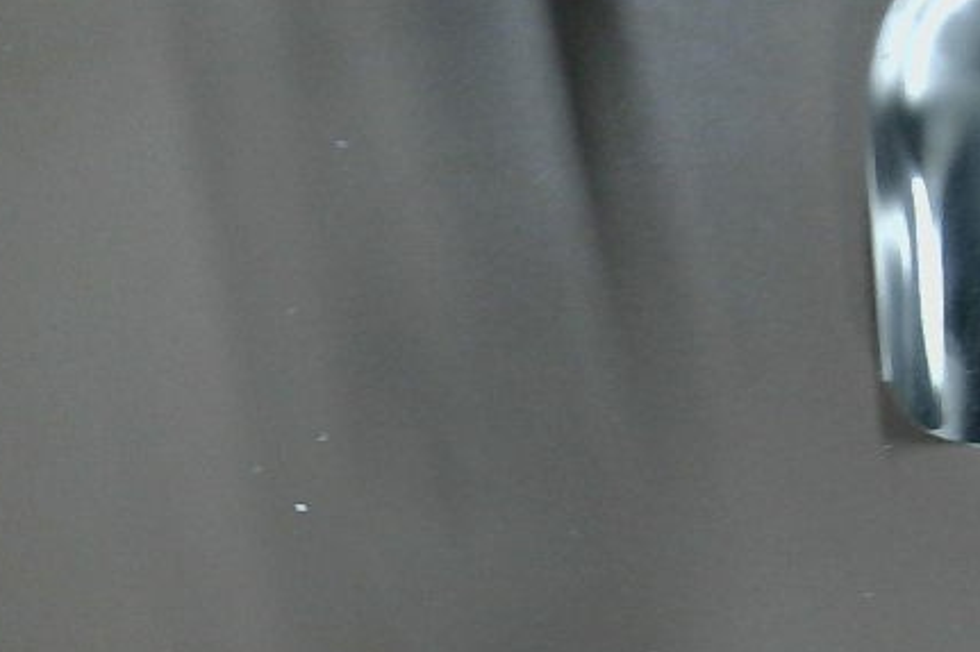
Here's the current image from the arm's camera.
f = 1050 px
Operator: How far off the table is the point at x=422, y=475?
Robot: 0cm.
